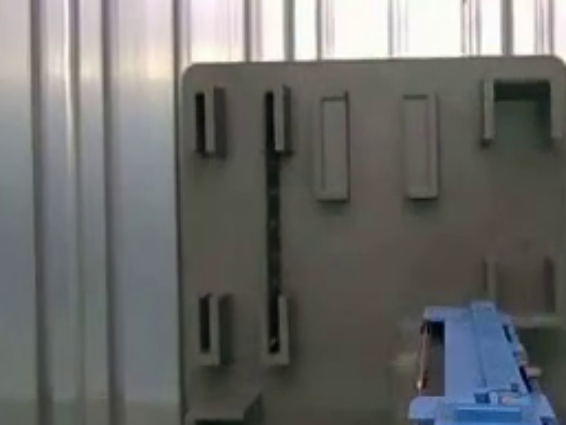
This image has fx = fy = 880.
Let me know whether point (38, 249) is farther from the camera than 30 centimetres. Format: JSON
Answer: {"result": true}
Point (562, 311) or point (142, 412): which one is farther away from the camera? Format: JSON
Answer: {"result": "point (142, 412)"}
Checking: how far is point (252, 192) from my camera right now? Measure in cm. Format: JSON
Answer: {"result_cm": 48.2}
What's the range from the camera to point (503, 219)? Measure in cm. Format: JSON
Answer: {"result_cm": 45.8}
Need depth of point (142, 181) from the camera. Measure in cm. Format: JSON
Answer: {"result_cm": 50.1}
